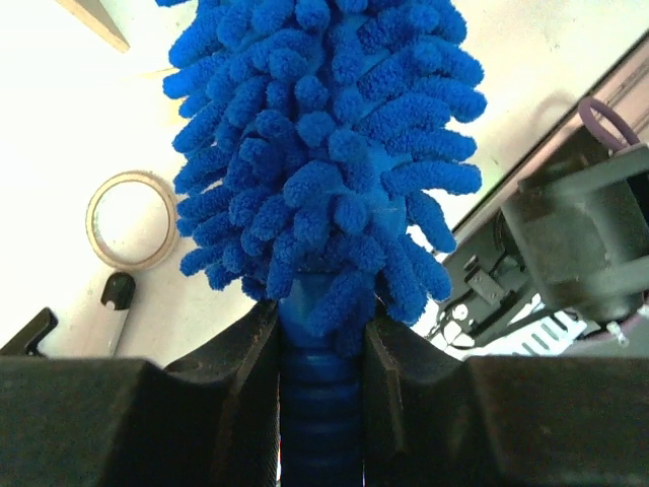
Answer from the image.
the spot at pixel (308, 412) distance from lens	106 millimetres
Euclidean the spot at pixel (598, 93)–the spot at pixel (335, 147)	343 millimetres
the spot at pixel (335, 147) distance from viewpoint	101 millimetres
